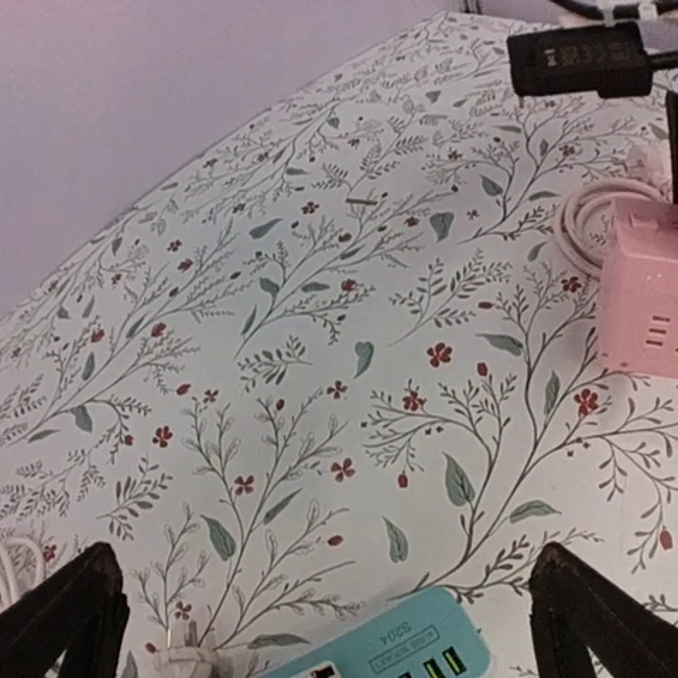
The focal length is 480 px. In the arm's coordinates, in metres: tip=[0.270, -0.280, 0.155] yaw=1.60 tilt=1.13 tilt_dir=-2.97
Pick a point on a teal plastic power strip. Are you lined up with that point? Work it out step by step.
Teal plastic power strip: at (424, 639)
Spot straight below the gripper: (405, 619)
Error right in the picture ≈ 0.008 m
Error up in the picture ≈ -0.010 m
Picture right, in the arm's axes = (cos(yaw), sin(yaw)) = (cos(1.60), sin(1.60)) = (-0.029, 1.000)
Picture up, in the arm's axes = (-sin(yaw), cos(yaw)) = (-1.000, -0.029)
Move = error right × picture right + error up × picture up = 0.008 × (-0.029, 1.000) + (-0.010) × (-1.000, -0.029) = (0.010, 0.008) m
New position = tip + move = (0.270, -0.280) + (0.010, 0.008) = (0.280, -0.272) m
Length of the move = √(0.010² + 0.008²) = 0.013 m
Lined up (within 0.02 m)? 0.013 < 0.02, so yes
